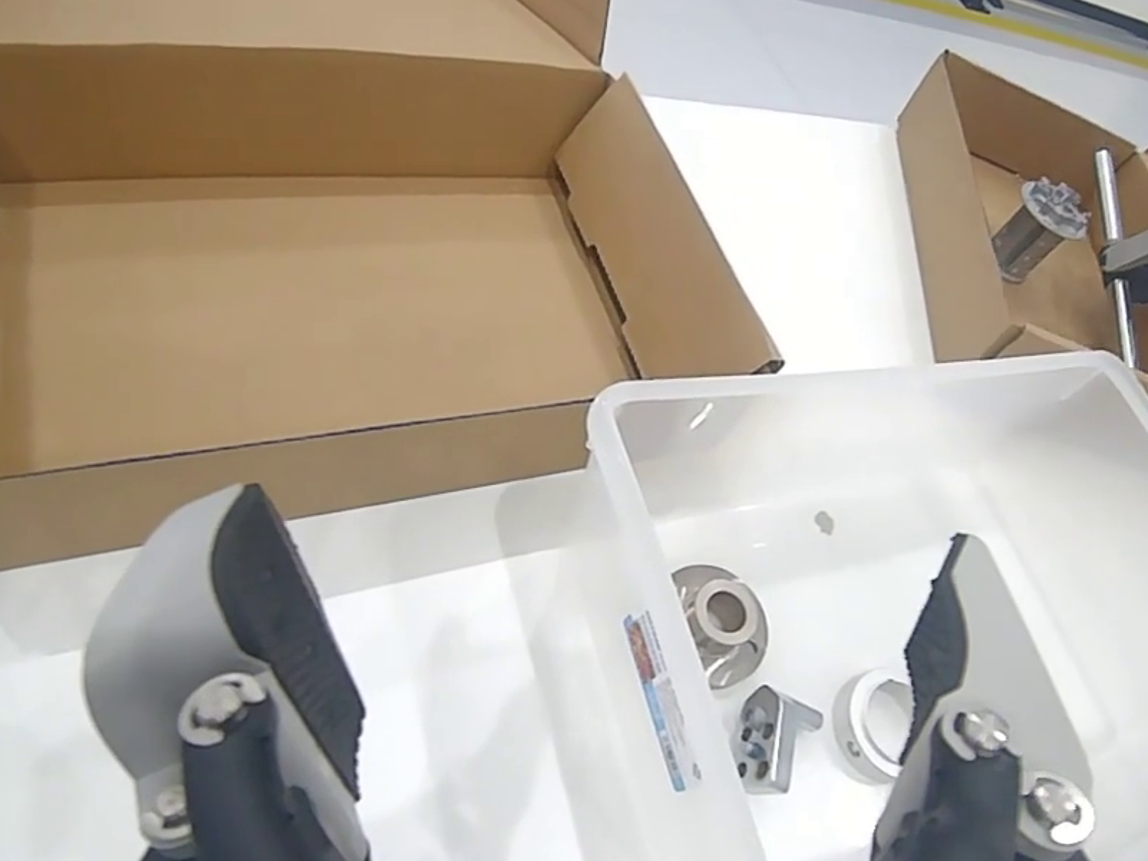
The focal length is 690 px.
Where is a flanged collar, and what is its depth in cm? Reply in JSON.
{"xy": [716, 617], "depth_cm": 30.3}
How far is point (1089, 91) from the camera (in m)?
2.154
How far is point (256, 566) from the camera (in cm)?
9.9
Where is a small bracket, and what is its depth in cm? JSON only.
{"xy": [769, 738], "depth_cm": 28.5}
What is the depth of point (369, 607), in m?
0.277
